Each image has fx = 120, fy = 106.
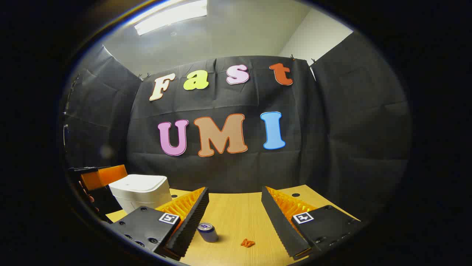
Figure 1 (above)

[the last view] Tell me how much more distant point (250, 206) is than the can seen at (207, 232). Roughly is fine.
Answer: 14 inches
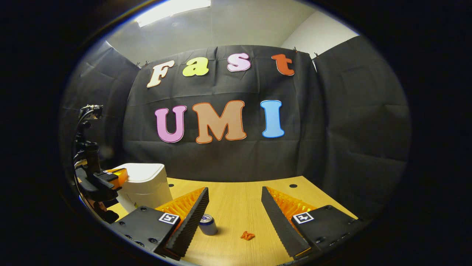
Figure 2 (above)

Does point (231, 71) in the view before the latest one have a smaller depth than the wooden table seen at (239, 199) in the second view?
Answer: no
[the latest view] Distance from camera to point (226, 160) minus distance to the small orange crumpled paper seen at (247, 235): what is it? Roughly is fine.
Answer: 20 inches
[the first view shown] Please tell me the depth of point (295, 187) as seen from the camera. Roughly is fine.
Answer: 32 inches
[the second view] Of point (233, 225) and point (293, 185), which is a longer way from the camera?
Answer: point (293, 185)
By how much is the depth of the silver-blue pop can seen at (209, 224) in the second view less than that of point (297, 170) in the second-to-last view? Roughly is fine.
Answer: 20 inches
